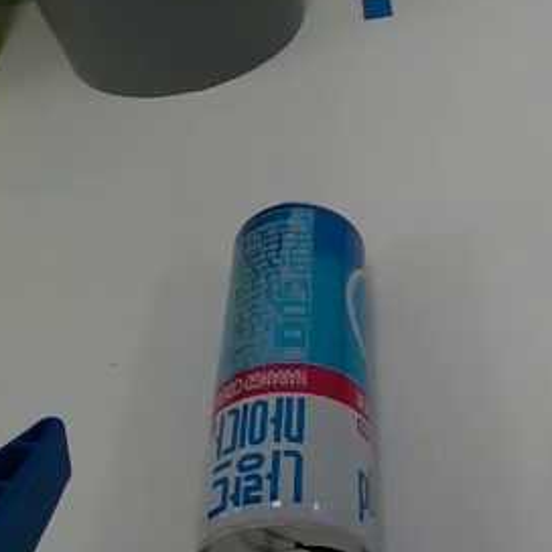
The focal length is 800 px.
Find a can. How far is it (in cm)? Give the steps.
Pixel: (293, 404)
Edges: (216, 395), (371, 413)
Span in the image = √((371 − 216)² + (413 − 395)²) = 156 px
True span ≈ 5.0 cm
Distance from the camera = focal length × true span ÷ span in the image = 800 × 5.0 ÷ 156 = 25.6 cm
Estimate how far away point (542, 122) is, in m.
0.409
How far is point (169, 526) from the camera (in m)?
0.271
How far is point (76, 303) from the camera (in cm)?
35.7
